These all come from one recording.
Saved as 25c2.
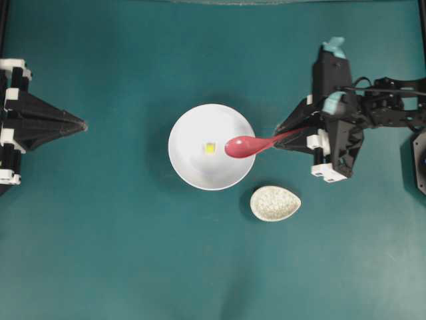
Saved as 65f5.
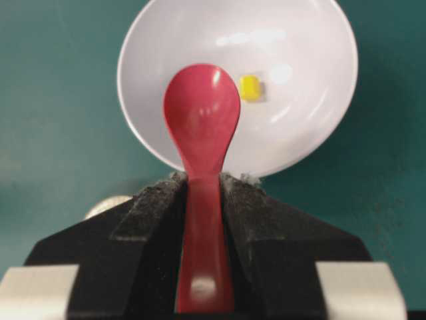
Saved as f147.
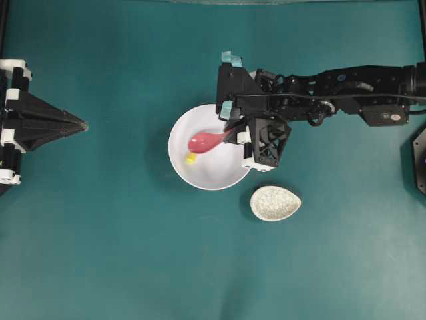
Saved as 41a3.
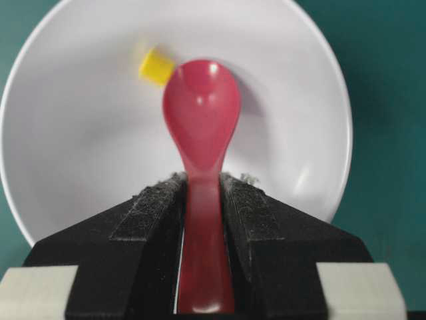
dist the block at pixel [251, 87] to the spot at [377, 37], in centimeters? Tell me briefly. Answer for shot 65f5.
Approximately 11 centimetres.

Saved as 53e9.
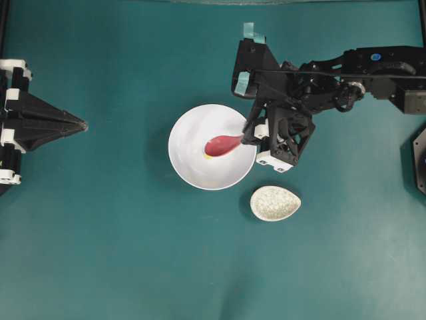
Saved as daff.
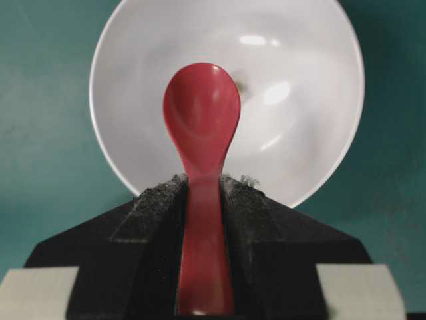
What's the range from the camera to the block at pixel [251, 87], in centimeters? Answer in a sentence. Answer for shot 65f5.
It's 32 centimetres away.

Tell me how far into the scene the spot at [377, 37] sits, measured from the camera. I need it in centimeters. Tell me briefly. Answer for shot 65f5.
34 centimetres from the camera.

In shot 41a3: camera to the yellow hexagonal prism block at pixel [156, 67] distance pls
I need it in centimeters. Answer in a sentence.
The camera is 24 centimetres from the yellow hexagonal prism block at pixel [156, 67].

